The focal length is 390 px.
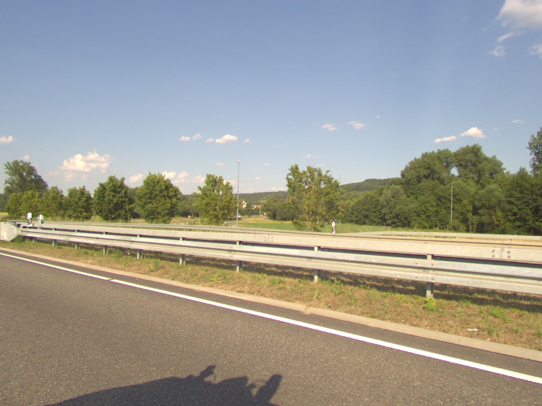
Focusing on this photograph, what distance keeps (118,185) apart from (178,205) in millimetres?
15521

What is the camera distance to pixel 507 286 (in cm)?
482

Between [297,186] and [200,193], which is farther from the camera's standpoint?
[200,193]

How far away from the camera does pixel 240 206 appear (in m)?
50.8

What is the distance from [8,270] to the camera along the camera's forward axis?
10937mm

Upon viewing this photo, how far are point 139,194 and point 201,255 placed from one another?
180ft

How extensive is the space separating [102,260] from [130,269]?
106 inches

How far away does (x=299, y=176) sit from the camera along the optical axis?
41703 mm

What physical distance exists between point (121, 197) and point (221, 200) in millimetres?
29571

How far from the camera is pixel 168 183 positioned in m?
61.8

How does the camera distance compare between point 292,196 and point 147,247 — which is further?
point 292,196

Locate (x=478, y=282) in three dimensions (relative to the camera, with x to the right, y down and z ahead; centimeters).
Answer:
(267, 99, 496)

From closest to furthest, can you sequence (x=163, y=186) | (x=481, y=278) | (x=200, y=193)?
(x=481, y=278), (x=200, y=193), (x=163, y=186)

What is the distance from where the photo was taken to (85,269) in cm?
1053

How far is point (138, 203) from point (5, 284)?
5336cm

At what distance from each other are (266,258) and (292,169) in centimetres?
3370

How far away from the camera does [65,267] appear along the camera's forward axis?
36.0 feet

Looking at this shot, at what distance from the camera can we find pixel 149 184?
197 feet

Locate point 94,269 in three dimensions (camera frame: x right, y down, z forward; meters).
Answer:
(-4.78, 1.74, 10.49)

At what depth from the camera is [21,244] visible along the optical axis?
56.0ft

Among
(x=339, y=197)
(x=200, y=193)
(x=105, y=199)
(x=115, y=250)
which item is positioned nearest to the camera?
(x=115, y=250)

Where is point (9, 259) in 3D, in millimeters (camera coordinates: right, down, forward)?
(-9122, 1925, 13459)

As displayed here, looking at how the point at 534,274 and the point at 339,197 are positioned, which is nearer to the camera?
the point at 534,274
